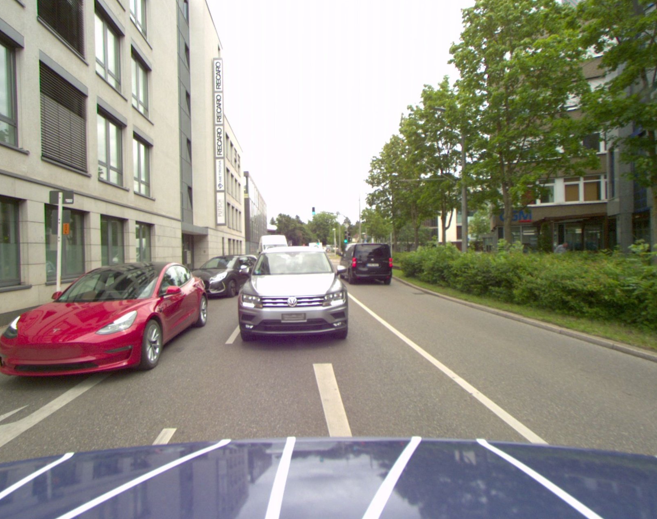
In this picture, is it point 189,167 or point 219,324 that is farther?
point 189,167

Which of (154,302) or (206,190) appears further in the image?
(206,190)

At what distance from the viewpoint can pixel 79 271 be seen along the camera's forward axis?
10393 mm

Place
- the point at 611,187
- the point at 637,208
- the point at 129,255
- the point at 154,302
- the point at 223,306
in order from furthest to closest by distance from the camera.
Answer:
the point at 611,187 > the point at 637,208 > the point at 129,255 > the point at 223,306 > the point at 154,302

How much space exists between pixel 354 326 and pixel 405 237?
2191 inches

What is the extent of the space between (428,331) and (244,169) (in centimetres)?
4379

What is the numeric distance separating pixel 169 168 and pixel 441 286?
1386 cm

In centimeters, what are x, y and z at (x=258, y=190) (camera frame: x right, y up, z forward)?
(-1309, 1256, 6567)

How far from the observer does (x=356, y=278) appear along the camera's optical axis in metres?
15.3

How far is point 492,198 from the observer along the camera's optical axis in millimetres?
24958

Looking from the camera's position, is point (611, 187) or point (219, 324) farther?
point (611, 187)

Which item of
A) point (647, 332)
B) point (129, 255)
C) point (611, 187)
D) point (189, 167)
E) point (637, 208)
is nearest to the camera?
point (647, 332)

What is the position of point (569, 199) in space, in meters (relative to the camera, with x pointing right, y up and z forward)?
(16.88, 4.25, 28.19)

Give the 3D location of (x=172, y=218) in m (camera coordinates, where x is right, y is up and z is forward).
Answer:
(-8.05, 2.09, 18.11)

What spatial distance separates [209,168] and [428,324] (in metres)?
23.1

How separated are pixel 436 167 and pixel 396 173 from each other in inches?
364

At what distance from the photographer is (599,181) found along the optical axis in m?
27.4

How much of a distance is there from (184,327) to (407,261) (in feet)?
47.2

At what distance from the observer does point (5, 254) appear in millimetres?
7648

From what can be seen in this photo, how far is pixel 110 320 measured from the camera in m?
4.70

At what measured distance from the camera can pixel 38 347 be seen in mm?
4003

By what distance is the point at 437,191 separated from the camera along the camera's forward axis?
98.3 feet

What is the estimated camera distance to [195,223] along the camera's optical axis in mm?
26363
